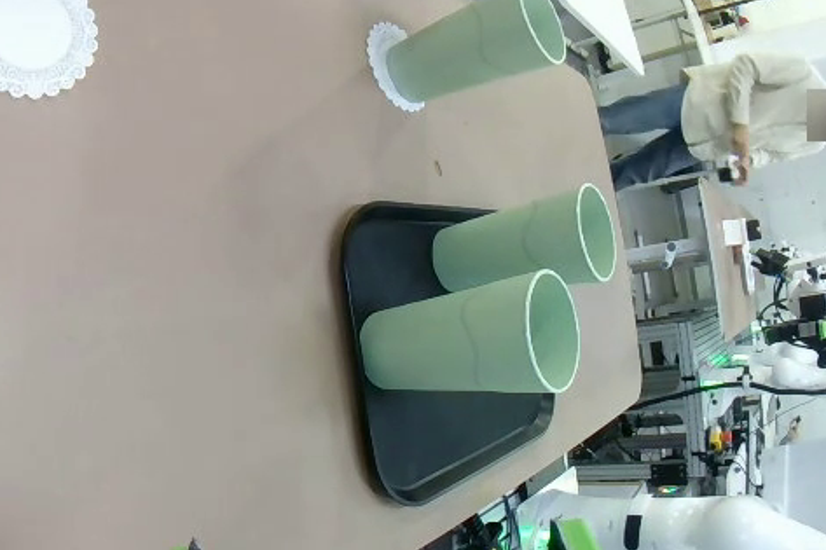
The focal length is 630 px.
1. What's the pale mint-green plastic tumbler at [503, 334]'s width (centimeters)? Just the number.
7.1
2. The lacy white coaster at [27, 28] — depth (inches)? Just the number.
12.3
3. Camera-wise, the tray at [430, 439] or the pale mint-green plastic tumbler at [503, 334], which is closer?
pale mint-green plastic tumbler
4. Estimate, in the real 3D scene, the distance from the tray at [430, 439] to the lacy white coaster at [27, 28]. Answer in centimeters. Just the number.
46.3
